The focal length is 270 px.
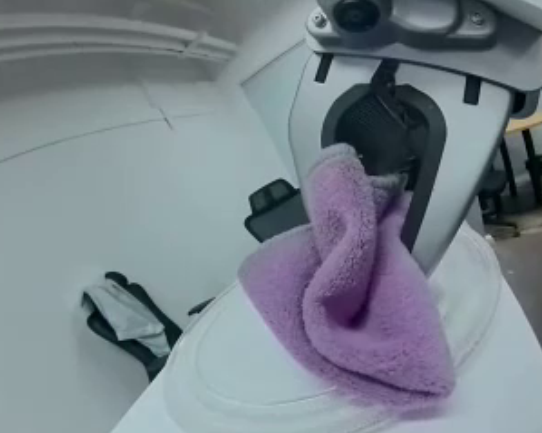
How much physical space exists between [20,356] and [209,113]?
308.2 cm

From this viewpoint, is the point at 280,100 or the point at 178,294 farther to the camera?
the point at 280,100

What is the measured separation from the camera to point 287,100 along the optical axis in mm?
3617

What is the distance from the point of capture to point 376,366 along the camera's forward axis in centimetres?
9.1

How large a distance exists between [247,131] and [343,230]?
3898 millimetres

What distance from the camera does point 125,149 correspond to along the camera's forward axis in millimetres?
2164

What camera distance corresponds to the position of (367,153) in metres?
0.151

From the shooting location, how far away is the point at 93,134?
1979 mm

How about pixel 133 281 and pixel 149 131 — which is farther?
pixel 149 131

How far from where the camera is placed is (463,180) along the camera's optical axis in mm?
113

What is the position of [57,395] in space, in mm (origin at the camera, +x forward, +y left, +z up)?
(1005, 1193, -905)

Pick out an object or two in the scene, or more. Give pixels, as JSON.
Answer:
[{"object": "plate", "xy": [236, 392]}, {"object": "cloth", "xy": [354, 303]}]

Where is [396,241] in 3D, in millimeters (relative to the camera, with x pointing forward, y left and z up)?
(121, -56, -9)

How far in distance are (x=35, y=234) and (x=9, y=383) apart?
0.884 m

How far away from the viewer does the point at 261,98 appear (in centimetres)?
372.4

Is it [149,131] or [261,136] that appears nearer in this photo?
[149,131]

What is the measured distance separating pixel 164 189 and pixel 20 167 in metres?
1.110

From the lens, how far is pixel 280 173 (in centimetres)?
402.3
